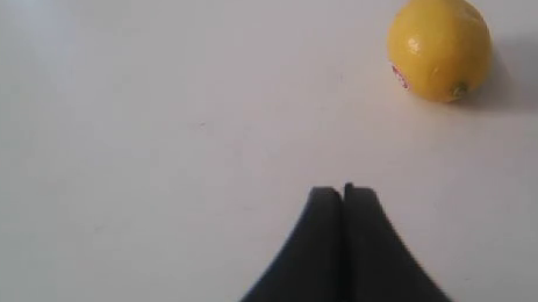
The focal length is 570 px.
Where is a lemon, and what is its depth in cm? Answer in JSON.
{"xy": [438, 47], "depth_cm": 28.9}
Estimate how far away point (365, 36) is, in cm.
37.4
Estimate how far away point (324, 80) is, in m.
0.34
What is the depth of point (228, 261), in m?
0.26
